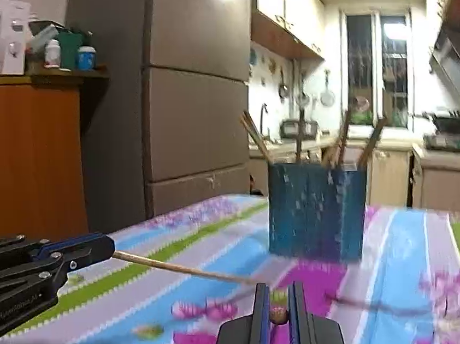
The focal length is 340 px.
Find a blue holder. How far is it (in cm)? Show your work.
Location: (316, 204)
Opposite edges: (269, 208), (364, 215)
Size in pixels = sqrt((364 - 269)**2 + (215 - 208)**2) = 95 px
Real size ~ 13.8 cm
Depth = focal length * real size / size in pixels = 340 * 13.8 / 95 = 49.4 cm
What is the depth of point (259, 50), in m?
2.770
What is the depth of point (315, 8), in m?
2.865
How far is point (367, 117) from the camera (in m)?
3.475
